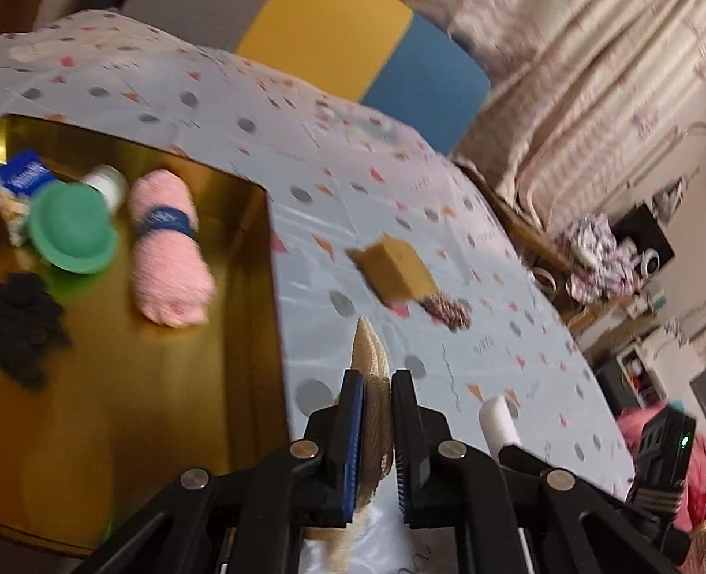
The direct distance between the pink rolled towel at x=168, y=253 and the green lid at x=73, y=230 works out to 71 mm.
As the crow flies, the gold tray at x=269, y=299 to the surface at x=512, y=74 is 1264 mm.
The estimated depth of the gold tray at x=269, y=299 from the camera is 223 mm.
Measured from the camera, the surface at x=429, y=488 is 67 mm away.
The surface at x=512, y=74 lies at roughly 1010 mm from the camera.
